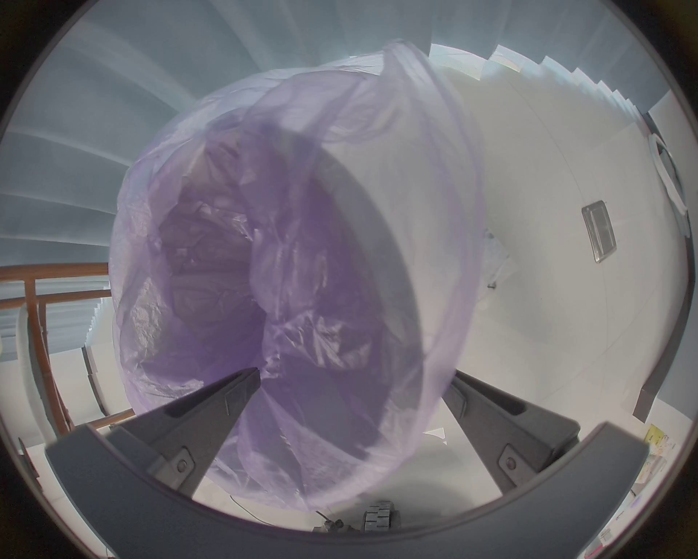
Straight-line distance, the spot at 489,192 to the spot at 513,205 (m)? Return JSON. Answer: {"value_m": 0.048}
Is the spot at 506,176 less than 0.2 m away from where the picture was taken? Return JSON. Answer: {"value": false}
the depth at the spot at 484,199 (m)? Return JSON. Answer: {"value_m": 0.249}
I want to know how far the spot at 509,357 is from the camera. (in m) Return JSON. Answer: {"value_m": 0.243}
What depth does the camera see the spot at 476,364 at (m)? Return JSON. Answer: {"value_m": 0.256}
Distance, the spot at 432,438 to the spot at 484,199 (m)? Return JSON. Answer: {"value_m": 0.428}
How far is the spot at 489,192 from me, looking through this camera (m)? Return JSON. Answer: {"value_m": 0.247}
